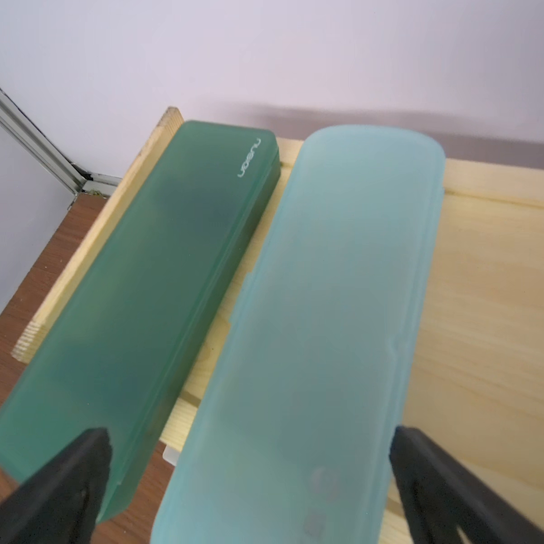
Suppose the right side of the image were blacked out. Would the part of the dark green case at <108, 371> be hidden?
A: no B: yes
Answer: A: no
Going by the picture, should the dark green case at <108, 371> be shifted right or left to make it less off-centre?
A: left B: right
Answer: B: right
